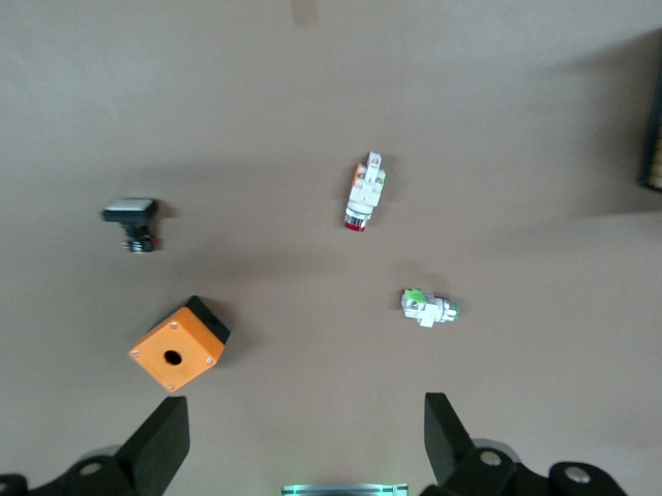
[request] Tell me the distance from the camera to the spot at pixel (361,368).
[reply] approximately 53.8 cm
[request] Which has more distance from the camera: the spot at pixel (453,456) or the spot at pixel (580,21)?
[reply] the spot at pixel (580,21)
[request] I need to know which is nearer the camera, the spot at pixel (333,243) or the spot at pixel (305,425).
[reply] the spot at pixel (333,243)
[request] What's the 3D distance the orange box at pixel (179,344) to the spot at pixel (393,117)?
[reply] approximately 34.5 cm
[request] Report the depth value at the orange box at pixel (179,344).
[reply] approximately 45.4 cm
[request] What's the distance from my viewpoint to the spot at pixel (393,117)?
[reply] approximately 41.8 cm
[request] The spot at pixel (129,197) — depth?
[reply] approximately 45.9 cm
[request] Please determine how far apart the spot at pixel (333,243) and the spot at pixel (361,368) are.
[reply] approximately 18.3 cm
